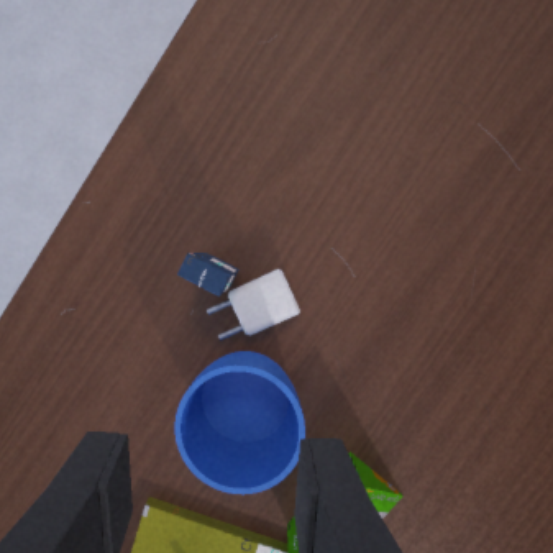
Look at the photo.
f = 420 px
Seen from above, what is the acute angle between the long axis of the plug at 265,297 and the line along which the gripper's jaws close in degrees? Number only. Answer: 26
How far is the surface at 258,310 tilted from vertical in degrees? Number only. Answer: 90
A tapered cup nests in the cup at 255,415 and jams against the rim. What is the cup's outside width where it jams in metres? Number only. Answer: 0.067
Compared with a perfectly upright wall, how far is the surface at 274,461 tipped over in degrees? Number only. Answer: 3
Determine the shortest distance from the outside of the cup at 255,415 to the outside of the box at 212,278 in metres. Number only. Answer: 0.041
